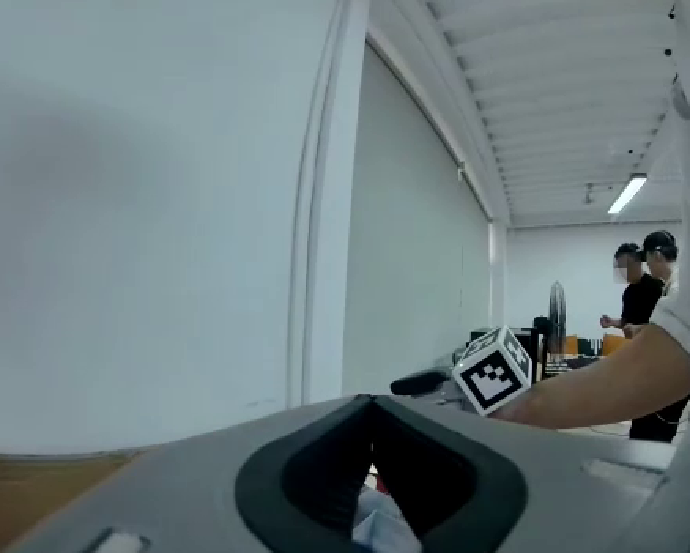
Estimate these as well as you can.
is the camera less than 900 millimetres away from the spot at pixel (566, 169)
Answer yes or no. No.
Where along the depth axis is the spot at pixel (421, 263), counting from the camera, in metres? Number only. 1.429
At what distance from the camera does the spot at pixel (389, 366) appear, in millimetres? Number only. 1119
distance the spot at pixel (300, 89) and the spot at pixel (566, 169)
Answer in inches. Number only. 140.5
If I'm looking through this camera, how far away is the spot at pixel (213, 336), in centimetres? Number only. 33.7
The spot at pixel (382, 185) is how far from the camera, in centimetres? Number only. 112.5
